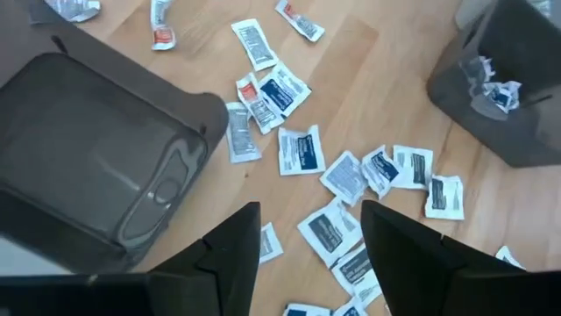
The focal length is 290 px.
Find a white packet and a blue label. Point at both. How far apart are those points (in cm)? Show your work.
White packet: at (264, 58), depth: about 31.1 cm
Blue label: at (272, 89), depth: about 30.4 cm
Difference across the image: about 3.7 cm
Depth difference = 31.1 - 30.4 = 0.7 cm
Total distance = sqrt(difference across the image^2 + depth difference^2) = sqrt(3.7^2 + 0.7^2) = 3.8 cm
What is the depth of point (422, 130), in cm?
35.0
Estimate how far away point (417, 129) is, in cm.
34.8
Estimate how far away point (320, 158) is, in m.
0.30
